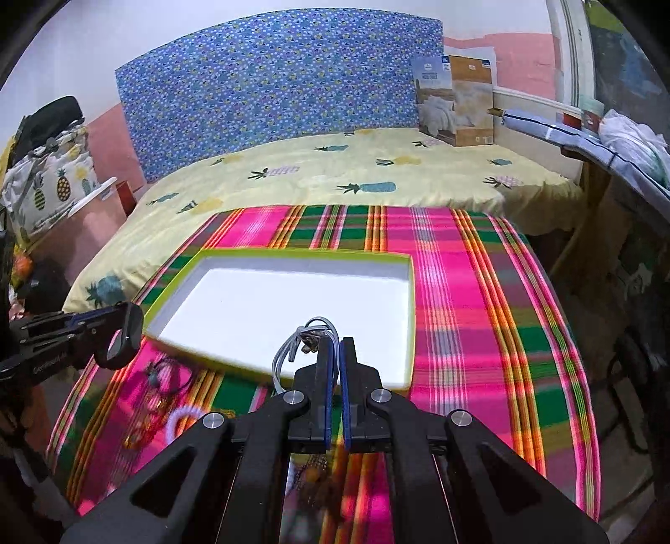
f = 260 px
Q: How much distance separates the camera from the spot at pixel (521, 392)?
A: 16.4 cm
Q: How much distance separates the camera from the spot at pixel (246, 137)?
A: 121.6 cm
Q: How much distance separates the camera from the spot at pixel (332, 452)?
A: 15.8 cm
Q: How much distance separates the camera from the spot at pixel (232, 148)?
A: 123.7 cm
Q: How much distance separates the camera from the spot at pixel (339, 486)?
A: 13.7 cm
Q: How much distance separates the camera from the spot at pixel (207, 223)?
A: 46.5 cm
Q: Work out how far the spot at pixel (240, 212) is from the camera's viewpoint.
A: 47.5 cm
